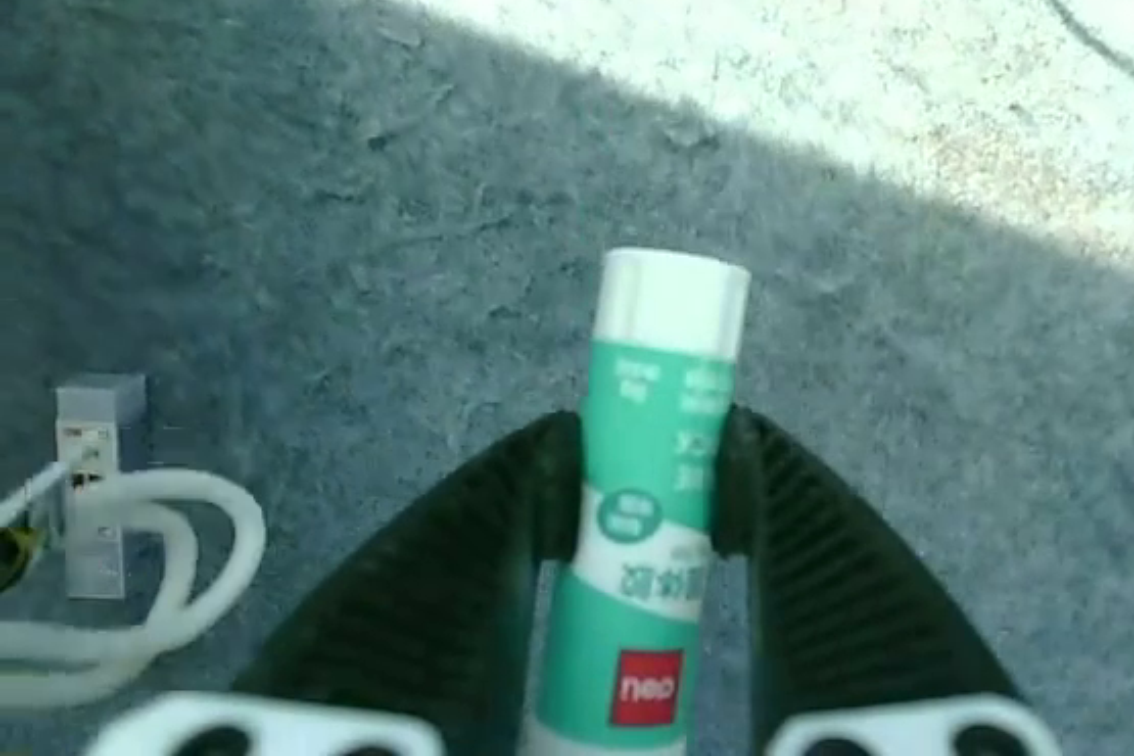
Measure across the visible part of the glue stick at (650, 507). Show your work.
Physical size ≈ 1.8 cm
Endpoints: (580, 498), (710, 516)
Size in pixels = √((710 − 580)² + (516 − 498)²) = 131 px
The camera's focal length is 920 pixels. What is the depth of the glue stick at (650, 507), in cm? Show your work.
Depth = focal length × physical size ÷ size in pixels = 920 × 1.8 ÷ 131 = 12.6 cm
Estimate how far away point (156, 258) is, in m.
0.244
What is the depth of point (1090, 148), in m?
0.233
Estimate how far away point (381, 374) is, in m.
0.247
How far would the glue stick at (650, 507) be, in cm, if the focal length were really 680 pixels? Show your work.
Depth = focal length × physical size ÷ size in pixels = 680 × 1.8 ÷ 131 = 9.3 cm
